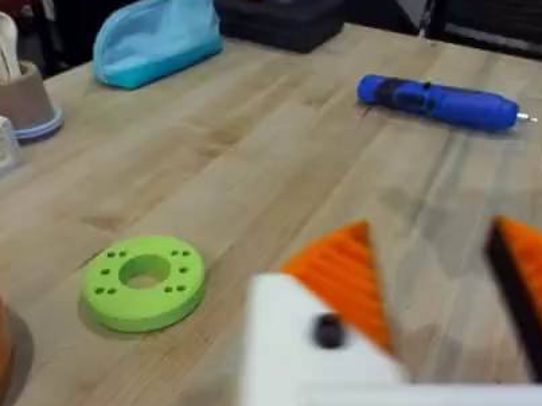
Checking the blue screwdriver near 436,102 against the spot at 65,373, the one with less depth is the spot at 65,373.
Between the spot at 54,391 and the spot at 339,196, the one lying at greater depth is the spot at 339,196.
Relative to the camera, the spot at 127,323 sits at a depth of 346 millimeters.
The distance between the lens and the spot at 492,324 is 360 millimeters.
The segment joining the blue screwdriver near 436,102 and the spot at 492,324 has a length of 333 millimeters.
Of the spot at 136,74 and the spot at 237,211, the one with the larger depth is the spot at 136,74.
